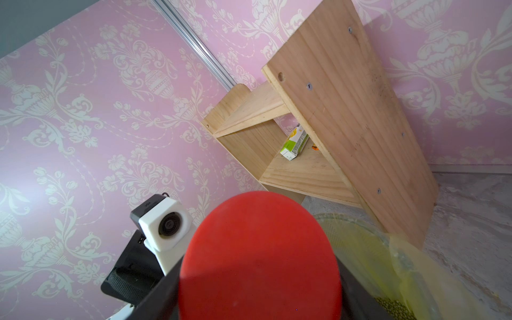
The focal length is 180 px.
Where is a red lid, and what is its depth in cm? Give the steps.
Position in the image: (260, 266)
Edge pixels: (184, 256), (333, 255)
Size in pixels = √((333 - 184)² + (256 - 255)²) = 149 px
True size ≈ 6.0 cm
Distance from the camera = focal length · true size / size in pixels = 180 · 6.0 / 149 = 7.2 cm
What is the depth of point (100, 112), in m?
0.567
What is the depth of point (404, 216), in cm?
35.2
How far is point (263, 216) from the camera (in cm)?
7.9
